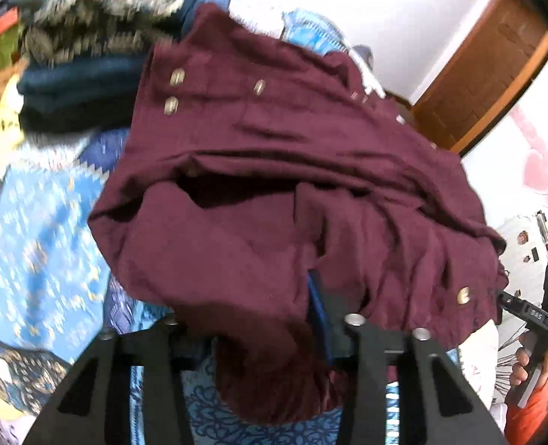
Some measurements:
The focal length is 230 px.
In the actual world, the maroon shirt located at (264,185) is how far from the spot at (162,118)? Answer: 83 mm or so.
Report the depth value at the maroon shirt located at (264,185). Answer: Depth: 151 mm.
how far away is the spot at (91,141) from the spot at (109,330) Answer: Looks like 250 mm.
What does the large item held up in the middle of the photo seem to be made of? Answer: It seems to be made of soft woven fabric.
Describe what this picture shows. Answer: A black two-fingered gripper is at a crumpled maroon garment with small pale buttons, above blue and white patterned cloth, with a folded pile of dark fabric at the upper left and another gripper at the right edge.
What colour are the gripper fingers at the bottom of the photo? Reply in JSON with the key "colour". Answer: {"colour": "black"}
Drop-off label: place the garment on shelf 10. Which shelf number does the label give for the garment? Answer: The label says the garment goes on shelf 10.
